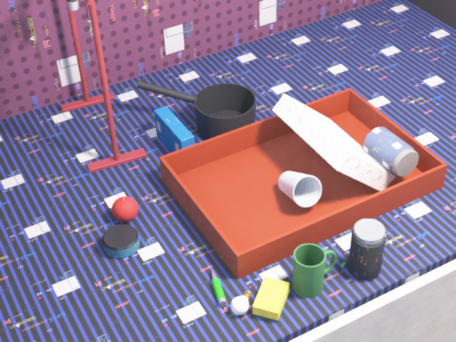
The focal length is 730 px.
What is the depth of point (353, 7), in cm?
257.4
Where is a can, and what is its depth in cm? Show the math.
Location: (120, 241)
Edges: (102, 244), (138, 238)
Size in the image = sqrt((138 - 102)^2 + (244 - 238)^2) = 36 px
Physical size: about 8.3 cm
Distance from the camera = focal length * physical size / size in the image = 730 * 8.3 / 36 = 168.3 cm
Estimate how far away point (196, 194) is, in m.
1.852
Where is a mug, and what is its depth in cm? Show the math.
Location: (311, 276)
Edges: (300, 296), (318, 246)
Size in the image = sqrt((318 - 300)^2 + (296 - 246)^2) = 53 px
Physical size: about 11.7 cm
Distance from the camera = focal length * physical size / size in the image = 730 * 11.7 / 53 = 161.2 cm
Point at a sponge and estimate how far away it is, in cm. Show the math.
Location: (271, 299)
Edges: (263, 318), (278, 280)
Size in the image = sqrt((278 - 263)^2 + (318 - 280)^2) = 41 px
Physical size: about 9.1 cm
Distance from the camera = focal length * physical size / size in the image = 730 * 9.1 / 41 = 162.0 cm
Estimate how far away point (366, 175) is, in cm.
176.2
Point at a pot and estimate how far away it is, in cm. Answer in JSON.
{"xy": [215, 106], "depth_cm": 211.1}
